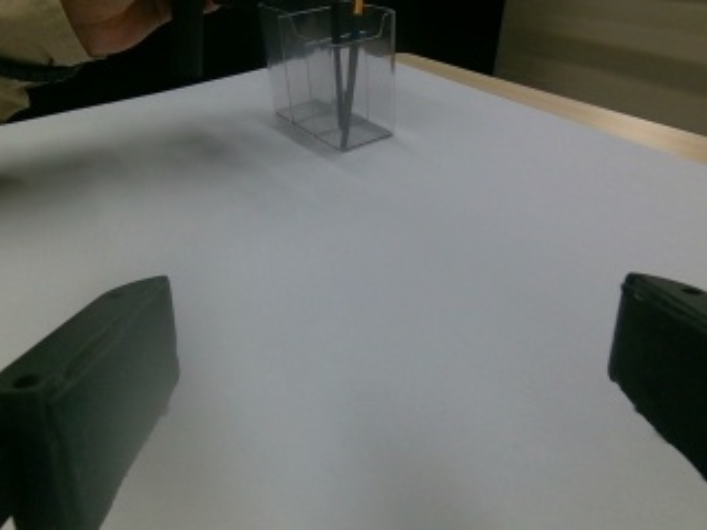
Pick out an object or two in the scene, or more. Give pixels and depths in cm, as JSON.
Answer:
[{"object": "holder", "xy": [330, 67], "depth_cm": 36.2}]

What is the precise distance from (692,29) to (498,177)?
1.254m

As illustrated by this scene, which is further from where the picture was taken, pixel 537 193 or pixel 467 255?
pixel 537 193

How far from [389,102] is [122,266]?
24.5 centimetres

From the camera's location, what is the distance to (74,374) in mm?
62

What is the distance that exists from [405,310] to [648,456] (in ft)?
0.385

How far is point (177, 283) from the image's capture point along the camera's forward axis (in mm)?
275

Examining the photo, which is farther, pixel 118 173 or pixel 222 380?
pixel 118 173

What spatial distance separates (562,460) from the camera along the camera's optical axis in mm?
176

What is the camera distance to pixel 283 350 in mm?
228

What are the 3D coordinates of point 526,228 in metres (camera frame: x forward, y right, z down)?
(0.297, 0.107, -0.023)

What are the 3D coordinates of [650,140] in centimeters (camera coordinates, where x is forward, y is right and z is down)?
(42.1, 26.1, -11.0)

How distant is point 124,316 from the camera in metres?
0.075

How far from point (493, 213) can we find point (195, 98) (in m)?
0.384

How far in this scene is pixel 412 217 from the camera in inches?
12.39

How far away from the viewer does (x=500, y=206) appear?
1.048 feet

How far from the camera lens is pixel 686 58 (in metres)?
1.241

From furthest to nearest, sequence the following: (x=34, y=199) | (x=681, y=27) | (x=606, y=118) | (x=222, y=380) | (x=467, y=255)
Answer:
(x=681, y=27)
(x=606, y=118)
(x=34, y=199)
(x=467, y=255)
(x=222, y=380)
